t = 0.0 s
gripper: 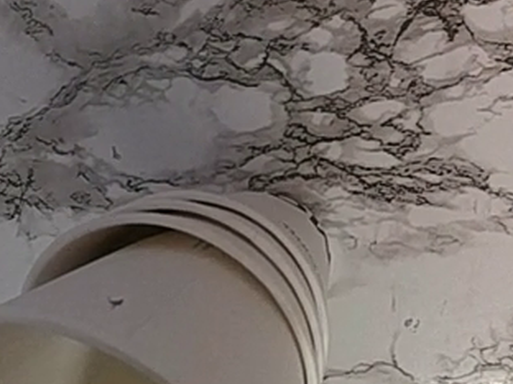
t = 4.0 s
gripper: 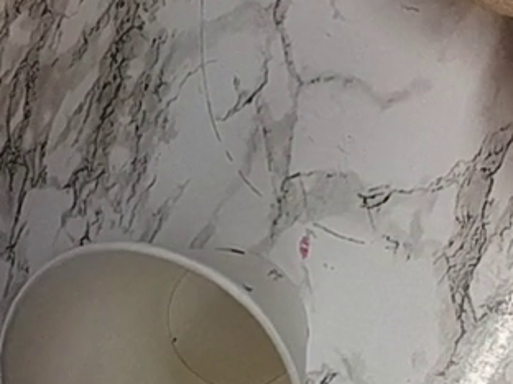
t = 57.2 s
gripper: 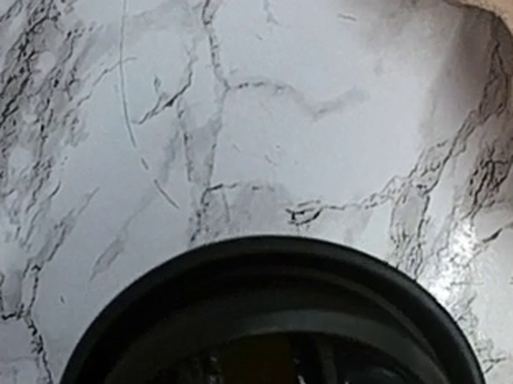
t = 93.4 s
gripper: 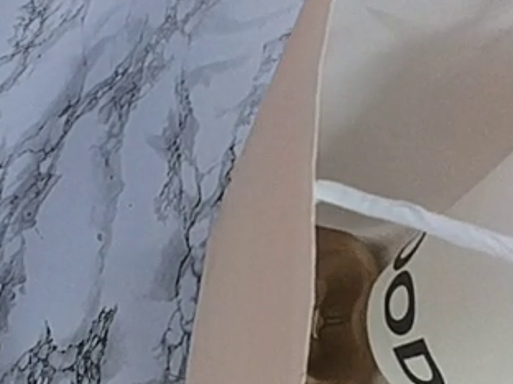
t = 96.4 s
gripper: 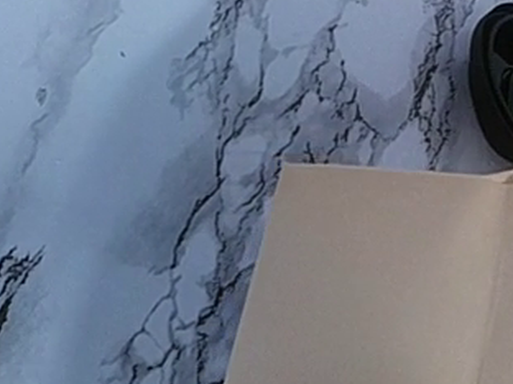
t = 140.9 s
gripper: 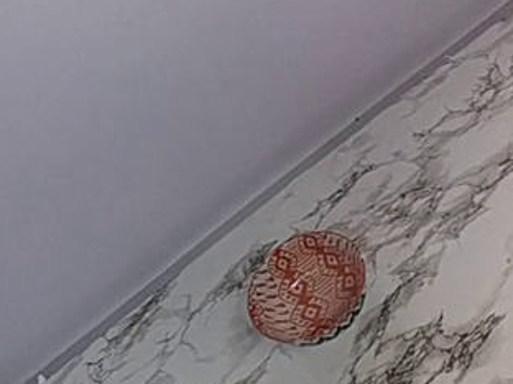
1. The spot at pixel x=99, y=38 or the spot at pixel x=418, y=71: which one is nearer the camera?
The spot at pixel x=99, y=38.
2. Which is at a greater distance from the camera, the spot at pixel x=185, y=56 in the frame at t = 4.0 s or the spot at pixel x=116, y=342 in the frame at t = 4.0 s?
The spot at pixel x=185, y=56 in the frame at t = 4.0 s.
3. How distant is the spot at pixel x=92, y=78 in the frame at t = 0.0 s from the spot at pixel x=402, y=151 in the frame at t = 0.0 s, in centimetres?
17.2cm.
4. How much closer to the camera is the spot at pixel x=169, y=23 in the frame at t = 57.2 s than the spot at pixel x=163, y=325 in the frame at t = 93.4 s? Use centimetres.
16.1cm.
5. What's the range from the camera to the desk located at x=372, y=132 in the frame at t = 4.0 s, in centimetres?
22.9cm.
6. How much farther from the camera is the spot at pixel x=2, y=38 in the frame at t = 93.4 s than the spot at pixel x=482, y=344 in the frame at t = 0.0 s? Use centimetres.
24.6cm.
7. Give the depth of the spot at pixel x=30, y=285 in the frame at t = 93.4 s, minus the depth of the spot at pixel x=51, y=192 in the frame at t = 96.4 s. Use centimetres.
22.0cm.
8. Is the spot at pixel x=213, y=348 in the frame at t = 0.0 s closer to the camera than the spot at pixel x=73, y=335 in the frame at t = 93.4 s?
Yep.
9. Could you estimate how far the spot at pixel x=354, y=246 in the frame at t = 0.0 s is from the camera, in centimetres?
26.6cm.
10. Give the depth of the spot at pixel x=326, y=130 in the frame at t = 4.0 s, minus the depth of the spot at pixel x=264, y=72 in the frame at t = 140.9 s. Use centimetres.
-40.7cm.
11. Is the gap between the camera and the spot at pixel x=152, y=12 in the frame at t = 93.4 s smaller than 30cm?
Nope.
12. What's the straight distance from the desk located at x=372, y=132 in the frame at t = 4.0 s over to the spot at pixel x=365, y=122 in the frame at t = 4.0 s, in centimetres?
0.5cm.
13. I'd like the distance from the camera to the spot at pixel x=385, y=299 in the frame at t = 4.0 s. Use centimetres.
22.7cm.
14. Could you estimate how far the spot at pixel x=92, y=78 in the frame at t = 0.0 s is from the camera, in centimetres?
29.9cm.
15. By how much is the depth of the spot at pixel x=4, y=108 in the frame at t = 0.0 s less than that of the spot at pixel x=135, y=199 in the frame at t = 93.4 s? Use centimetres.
9.8cm.
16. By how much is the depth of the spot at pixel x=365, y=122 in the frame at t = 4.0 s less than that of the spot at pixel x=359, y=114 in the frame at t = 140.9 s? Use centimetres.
48.1cm.
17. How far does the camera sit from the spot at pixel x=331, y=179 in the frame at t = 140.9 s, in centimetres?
65.3cm.
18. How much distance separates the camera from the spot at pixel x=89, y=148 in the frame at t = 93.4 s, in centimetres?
43.9cm.
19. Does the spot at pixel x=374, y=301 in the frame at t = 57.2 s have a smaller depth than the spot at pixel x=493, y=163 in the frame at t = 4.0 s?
Yep.
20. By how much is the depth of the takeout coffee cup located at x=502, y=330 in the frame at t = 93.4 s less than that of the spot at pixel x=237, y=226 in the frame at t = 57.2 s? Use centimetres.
9.4cm.
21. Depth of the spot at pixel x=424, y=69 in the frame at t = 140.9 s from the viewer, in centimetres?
69.9cm.
